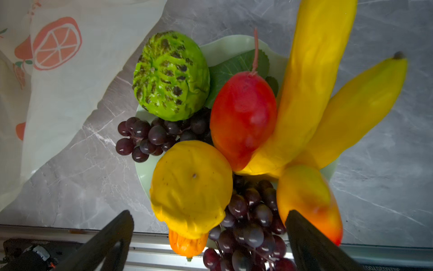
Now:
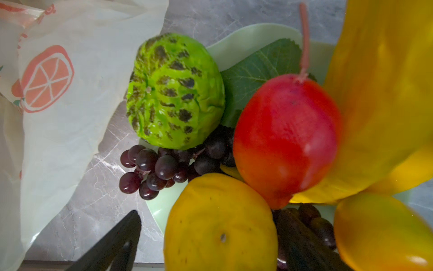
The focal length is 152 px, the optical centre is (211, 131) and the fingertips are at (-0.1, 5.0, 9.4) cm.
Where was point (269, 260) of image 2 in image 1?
[224, 192]
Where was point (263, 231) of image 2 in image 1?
[222, 175]
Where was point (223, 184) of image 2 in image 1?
[199, 145]
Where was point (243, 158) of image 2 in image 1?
[214, 126]
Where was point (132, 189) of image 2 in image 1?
[126, 152]
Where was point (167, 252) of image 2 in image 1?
[154, 179]
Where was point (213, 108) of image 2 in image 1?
[199, 91]
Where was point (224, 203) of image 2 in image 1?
[198, 154]
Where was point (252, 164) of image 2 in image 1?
[220, 130]
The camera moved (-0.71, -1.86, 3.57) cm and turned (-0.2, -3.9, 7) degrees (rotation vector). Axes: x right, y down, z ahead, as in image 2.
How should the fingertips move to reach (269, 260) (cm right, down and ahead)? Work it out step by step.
Match in image 1: (224, 192)
Lens distortion: small
With the camera's turn undone = (224, 192) rotated by (0.2, 3.9, -7) degrees = (242, 189)
Shift in y = 189 - 260 = -71 px
Pixels from centre = 189 - 131 = 58 px
Depth = (focal length * move down - pixels from centre * move ahead) / shift = (152 * (-1.86) - 58 * 3.57) / (-71) = (-282.72 - 207.06) / (-71) = -489.78 / (-71) = 6.9 cm
Right of the camera ≈ 2.6 cm
Down from the camera ≈ 5.5 cm
From the fingertips = (right, down, depth) - fingertips = (2.6, 5.5, 6.9) - (-0.1, 5.0, 9.4) = (2.7, 0.5, -2.5) cm
Between the fingers? maybe
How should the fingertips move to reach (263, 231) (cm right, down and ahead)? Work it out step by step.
Match in image 1: (222, 175)
Lens distortion: small
With the camera's turn undone = (222, 175) rotated by (0.2, 3.9, -7) degrees = (238, 172)
Shift in y = 172 - 231 = -59 px
Pixels from centre = 172 - 131 = 41 px
Depth = (focal length * move down - pixels from centre * move ahead) / shift = (152 * (-1.86) - 41 * 3.57) / (-59) = (-282.72 - 146.37) / (-59) = -429.09 / (-59) = 7.3 cm
Right of the camera ≈ 2.5 cm
Down from the camera ≈ 4.5 cm
From the fingertips = (right, down, depth) - fingertips = (2.5, 4.5, 7.3) - (-0.1, 5.0, 9.4) = (2.6, -0.5, -2.1) cm
Between the fingers? maybe
